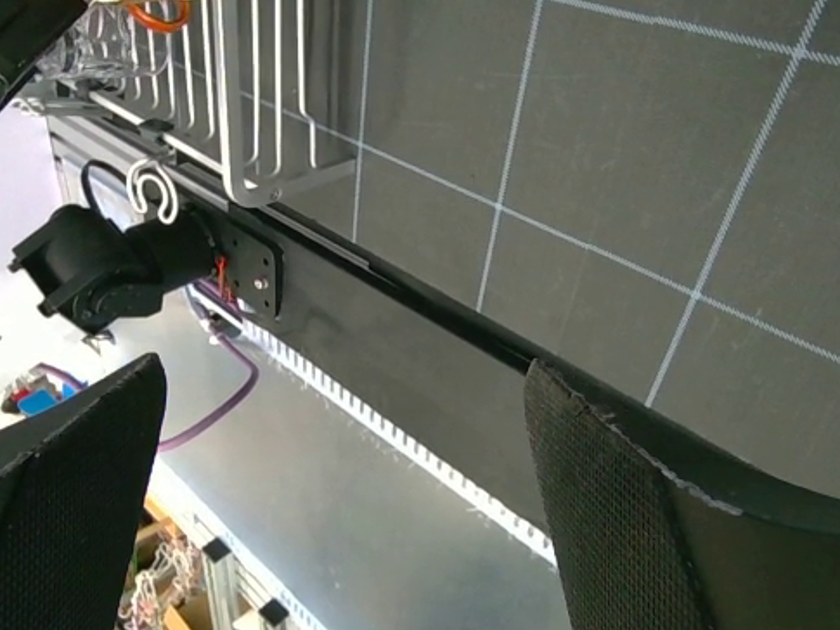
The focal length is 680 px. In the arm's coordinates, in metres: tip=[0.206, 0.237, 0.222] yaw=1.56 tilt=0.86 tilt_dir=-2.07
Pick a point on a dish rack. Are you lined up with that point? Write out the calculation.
Dish rack: at (258, 142)
Where the gripper would land, going straight down: (715, 157)
Gap right in the picture ≈ -0.300 m
Gap up in the picture ≈ -0.059 m (measured parallel to the ground, though from here the point appears above the landing spot)
Picture right, in the arm's axes = (cos(yaw), sin(yaw)) = (cos(1.56), sin(1.56)) = (0.011, 1.000)
Picture up, in the arm's axes = (-sin(yaw), cos(yaw)) = (-1.000, 0.011)
Move = gap right × picture right + gap up × picture up = -0.300 × (0.011, 1.000) + (-0.059) × (-1.000, 0.011) = (0.056, -0.301) m
Target = tip + move = (0.206, 0.237) + (0.056, -0.301) = (0.262, -0.064) m
Distance to move = √(0.056² + (-0.301)²) = 0.306 m
Lined up (within 0.02 m)? 0.306 ≥ 0.02, so no
